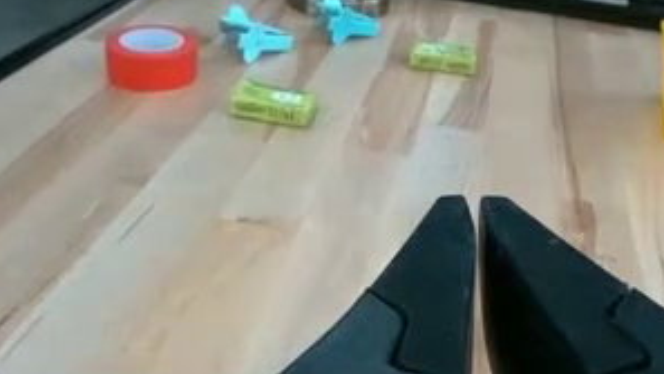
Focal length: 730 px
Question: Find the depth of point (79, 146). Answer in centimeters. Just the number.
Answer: 43.4

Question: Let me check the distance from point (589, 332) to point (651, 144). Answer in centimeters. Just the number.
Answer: 46.1

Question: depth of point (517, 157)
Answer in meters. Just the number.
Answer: 0.455

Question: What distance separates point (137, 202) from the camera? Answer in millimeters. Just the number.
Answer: 390

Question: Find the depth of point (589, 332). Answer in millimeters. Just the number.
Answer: 66

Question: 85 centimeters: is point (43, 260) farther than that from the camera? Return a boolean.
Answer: False

